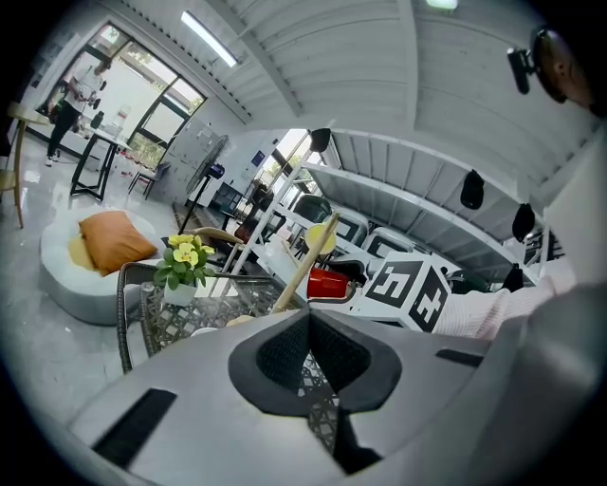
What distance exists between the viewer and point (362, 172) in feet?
4.678

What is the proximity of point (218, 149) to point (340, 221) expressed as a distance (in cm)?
146.2

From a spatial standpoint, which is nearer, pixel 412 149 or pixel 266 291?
pixel 266 291

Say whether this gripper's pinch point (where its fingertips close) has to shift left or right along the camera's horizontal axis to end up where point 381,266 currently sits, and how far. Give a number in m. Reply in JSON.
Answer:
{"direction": "right", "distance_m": 0.081}

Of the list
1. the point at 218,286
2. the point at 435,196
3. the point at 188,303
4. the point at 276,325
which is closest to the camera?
the point at 276,325

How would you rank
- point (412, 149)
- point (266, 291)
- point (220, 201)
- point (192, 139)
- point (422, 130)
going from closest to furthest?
point (266, 291), point (412, 149), point (422, 130), point (192, 139), point (220, 201)

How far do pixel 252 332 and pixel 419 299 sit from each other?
12.8cm

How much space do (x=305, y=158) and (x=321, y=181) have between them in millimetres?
261

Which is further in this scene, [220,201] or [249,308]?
[220,201]

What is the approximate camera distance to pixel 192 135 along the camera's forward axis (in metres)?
2.016

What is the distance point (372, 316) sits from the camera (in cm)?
11.4

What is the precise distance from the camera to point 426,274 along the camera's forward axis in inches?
4.02

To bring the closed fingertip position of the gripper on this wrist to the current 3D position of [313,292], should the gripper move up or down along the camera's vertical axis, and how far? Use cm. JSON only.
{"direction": "down", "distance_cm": 4.3}

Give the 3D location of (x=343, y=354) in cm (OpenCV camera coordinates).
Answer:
(2.2, 6.7, 7.0)

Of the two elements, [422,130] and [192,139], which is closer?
[422,130]

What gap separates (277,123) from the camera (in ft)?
8.166

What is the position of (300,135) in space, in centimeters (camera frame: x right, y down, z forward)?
(-24.4, -382.5, 448.9)

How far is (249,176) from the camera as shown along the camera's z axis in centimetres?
389.4

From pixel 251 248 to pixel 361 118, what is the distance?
7.315ft

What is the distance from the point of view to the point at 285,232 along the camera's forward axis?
5.874 meters

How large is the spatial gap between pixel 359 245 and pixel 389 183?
33.90 inches

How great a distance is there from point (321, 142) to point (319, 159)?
4580mm

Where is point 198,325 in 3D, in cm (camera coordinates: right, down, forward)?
(-23.8, 18.6, 24.4)

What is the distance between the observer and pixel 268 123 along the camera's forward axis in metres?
2.630

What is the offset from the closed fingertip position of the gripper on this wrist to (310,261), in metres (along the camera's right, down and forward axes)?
(-0.001, -0.013, 0.172)

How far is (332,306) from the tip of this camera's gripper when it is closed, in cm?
10.8

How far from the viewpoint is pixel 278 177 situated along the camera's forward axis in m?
4.867
